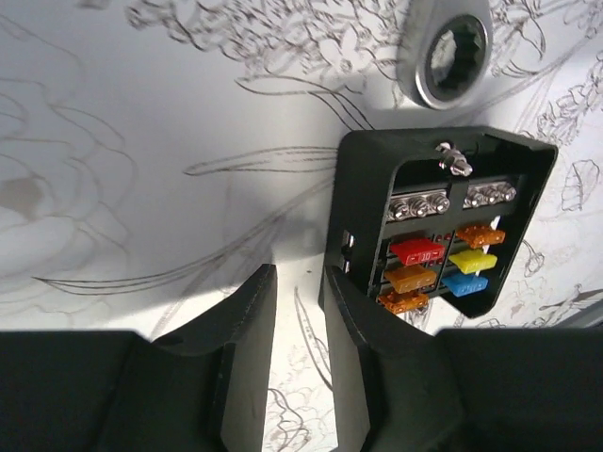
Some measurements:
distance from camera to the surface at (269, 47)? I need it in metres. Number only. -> 0.111
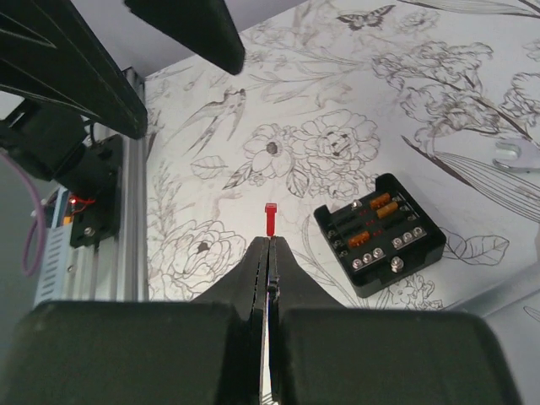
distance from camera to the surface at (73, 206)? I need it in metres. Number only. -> 0.470
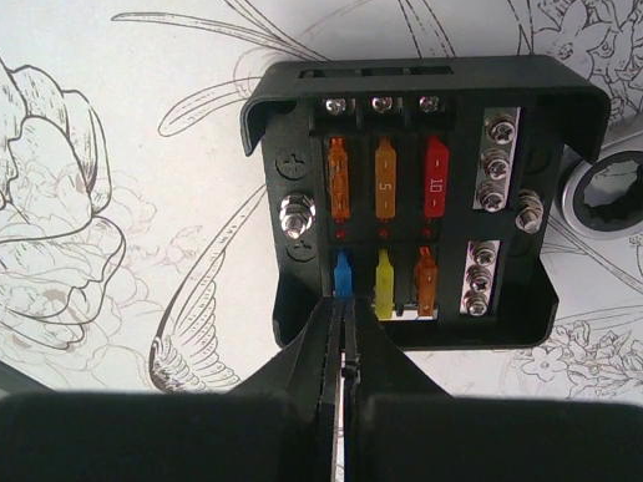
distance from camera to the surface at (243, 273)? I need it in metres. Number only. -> 0.186
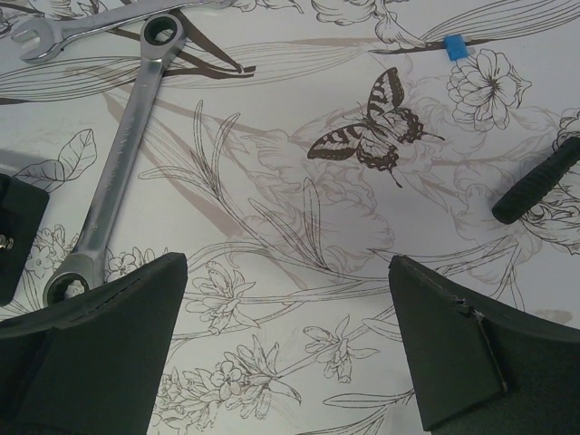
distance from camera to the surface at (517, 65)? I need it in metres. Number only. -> 0.249
